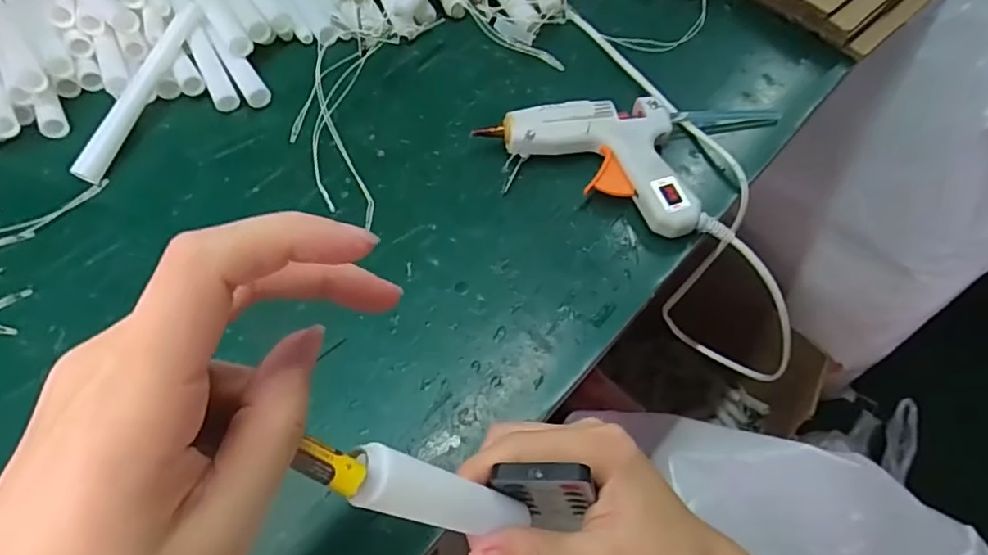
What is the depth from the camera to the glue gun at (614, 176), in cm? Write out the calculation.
Edge pixels: (503, 117), (699, 222)
Actual size across the view ~ 14.9 cm
Size in pixels = sqrt((699 - 503)**2 + (222 - 117)**2) = 222 px
Focal length ~ 570 px
Distance from the camera = focal length * actual size / size in pixels = 570 * 14.9 / 222 = 38.3 cm
